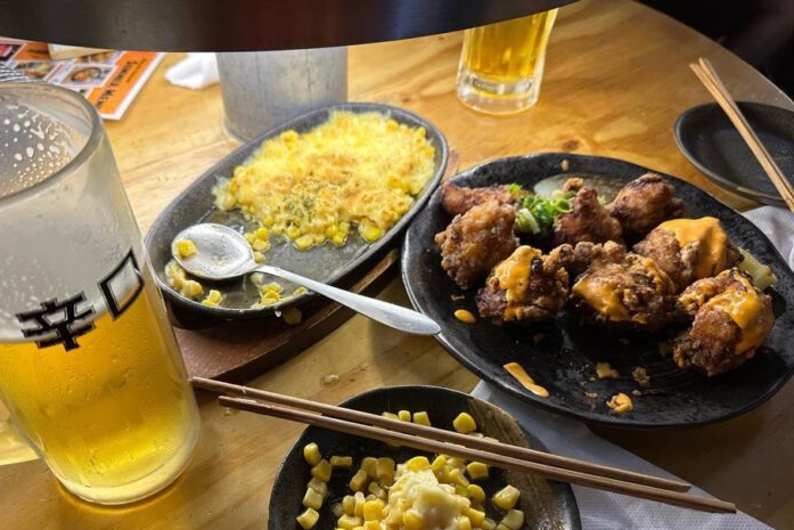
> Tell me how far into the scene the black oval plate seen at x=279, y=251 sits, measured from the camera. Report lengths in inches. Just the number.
21.4
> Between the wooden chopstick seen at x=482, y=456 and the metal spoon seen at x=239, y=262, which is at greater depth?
metal spoon
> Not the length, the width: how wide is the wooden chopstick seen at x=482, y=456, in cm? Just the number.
0.4
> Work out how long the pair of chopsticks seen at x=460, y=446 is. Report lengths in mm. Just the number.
222
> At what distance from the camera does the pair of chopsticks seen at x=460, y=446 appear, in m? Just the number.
0.402
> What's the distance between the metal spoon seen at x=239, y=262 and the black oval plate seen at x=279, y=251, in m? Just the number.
0.030
